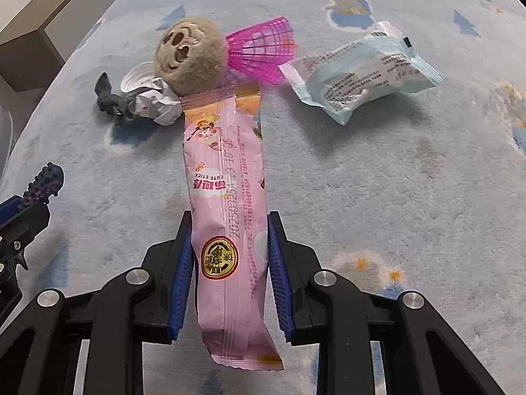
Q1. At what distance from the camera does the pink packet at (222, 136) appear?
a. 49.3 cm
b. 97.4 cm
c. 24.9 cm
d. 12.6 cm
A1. d

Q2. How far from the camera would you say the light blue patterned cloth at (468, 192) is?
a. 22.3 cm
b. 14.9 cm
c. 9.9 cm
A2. b

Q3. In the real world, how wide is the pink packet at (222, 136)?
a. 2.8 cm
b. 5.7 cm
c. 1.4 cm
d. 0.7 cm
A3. a

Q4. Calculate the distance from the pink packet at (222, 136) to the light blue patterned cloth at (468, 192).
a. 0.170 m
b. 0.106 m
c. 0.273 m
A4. a

